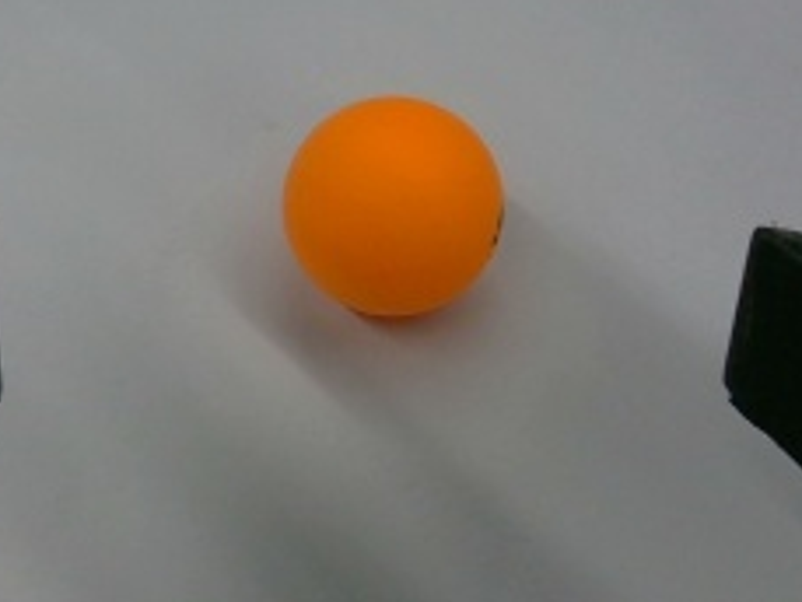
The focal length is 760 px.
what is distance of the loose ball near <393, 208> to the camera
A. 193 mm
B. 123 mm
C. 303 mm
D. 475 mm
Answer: B
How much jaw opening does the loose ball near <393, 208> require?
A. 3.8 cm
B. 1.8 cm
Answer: A
